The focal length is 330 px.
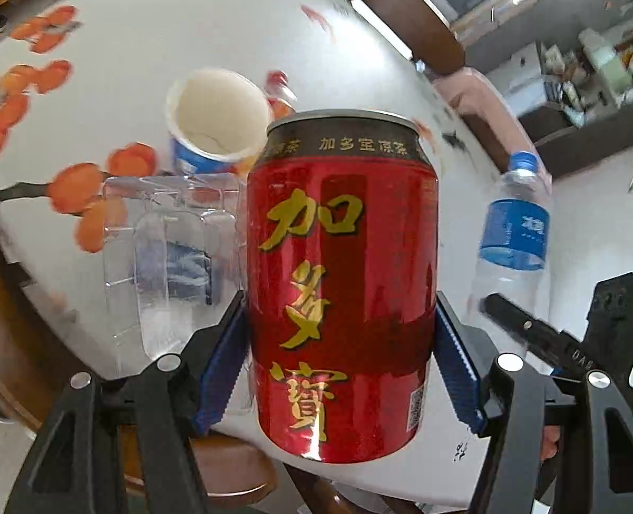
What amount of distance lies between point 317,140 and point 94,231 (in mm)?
281

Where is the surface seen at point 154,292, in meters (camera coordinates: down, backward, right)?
(0.017, -0.133, -0.073)

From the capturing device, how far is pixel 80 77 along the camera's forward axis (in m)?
0.26

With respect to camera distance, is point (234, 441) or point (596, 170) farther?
point (596, 170)

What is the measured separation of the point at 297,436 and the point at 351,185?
0.08m

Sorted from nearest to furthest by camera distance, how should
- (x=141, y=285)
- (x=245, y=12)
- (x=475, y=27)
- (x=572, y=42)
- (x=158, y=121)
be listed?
(x=141, y=285) → (x=158, y=121) → (x=245, y=12) → (x=572, y=42) → (x=475, y=27)

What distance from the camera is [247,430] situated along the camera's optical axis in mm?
303

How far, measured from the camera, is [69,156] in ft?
0.83

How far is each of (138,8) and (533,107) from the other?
1.28 metres

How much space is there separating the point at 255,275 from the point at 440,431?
499 millimetres

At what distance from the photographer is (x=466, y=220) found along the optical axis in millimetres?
586

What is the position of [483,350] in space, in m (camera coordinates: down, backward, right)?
(0.029, -0.085, 0.048)

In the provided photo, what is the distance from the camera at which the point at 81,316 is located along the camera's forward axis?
240 mm

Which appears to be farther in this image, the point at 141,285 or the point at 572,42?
the point at 572,42

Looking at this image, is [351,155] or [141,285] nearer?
[351,155]

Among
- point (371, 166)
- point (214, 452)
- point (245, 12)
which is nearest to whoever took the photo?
point (371, 166)

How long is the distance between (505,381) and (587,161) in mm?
1401

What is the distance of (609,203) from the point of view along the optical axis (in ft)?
2.60

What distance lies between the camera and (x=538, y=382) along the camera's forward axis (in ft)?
0.22

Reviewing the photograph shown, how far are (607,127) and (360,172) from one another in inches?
53.55

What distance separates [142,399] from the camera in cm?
6.6

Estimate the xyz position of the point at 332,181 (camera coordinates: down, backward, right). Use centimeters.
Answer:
(-1.9, -8.2, 0.4)

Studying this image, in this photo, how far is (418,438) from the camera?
422 mm
